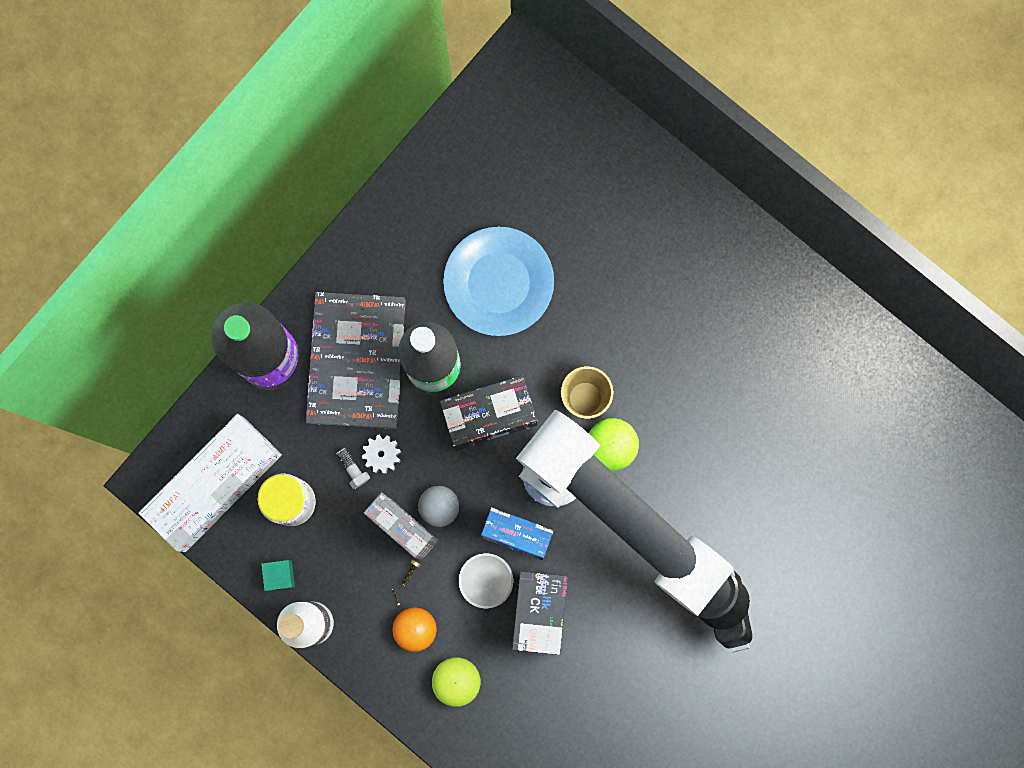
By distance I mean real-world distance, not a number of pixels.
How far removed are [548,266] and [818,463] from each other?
1.533 ft

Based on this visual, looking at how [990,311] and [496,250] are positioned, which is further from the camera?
[496,250]

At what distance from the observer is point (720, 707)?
253.5cm

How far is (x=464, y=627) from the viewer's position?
255.0 cm

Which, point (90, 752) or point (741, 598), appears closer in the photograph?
point (741, 598)

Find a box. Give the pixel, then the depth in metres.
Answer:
(540, 613), 2.400 metres

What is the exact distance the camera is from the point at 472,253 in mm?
2599

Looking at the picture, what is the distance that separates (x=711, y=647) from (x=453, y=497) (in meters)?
0.412

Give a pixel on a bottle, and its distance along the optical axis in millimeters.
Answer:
[430,358], 2357 millimeters

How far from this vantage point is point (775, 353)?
2590 mm

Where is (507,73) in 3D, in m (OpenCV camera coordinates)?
(-0.006, -0.444, 2.638)

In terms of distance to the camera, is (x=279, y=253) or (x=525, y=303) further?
(x=279, y=253)

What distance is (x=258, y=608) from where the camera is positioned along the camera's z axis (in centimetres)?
255.5

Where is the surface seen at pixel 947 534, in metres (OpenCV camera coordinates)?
(0.605, 0.209, 2.559)

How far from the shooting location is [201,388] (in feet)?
8.498

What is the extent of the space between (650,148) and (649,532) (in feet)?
2.184

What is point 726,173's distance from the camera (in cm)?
259.3

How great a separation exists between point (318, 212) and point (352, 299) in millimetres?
793

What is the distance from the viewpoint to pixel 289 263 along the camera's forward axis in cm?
343.2
